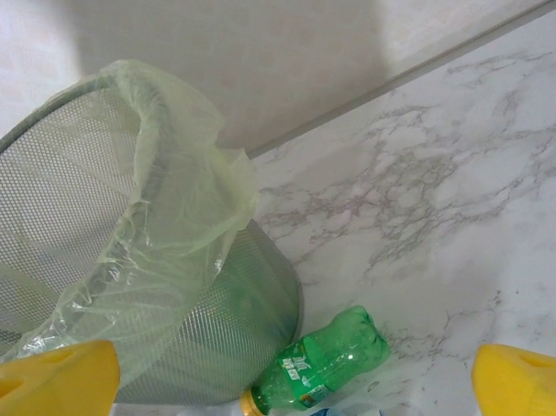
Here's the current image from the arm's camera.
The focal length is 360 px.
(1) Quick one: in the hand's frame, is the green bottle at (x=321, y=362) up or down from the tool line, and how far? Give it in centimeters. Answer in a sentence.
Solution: The up/down offset of the green bottle at (x=321, y=362) from the tool axis, in the gripper's own frame, is 19.0 centimeters down.
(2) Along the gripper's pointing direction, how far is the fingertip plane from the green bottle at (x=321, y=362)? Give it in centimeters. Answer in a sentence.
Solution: Depth-wise, along the approach, the green bottle at (x=321, y=362) lies in front of the fingers by 18.5 centimeters.
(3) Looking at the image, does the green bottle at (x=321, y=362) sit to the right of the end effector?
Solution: yes
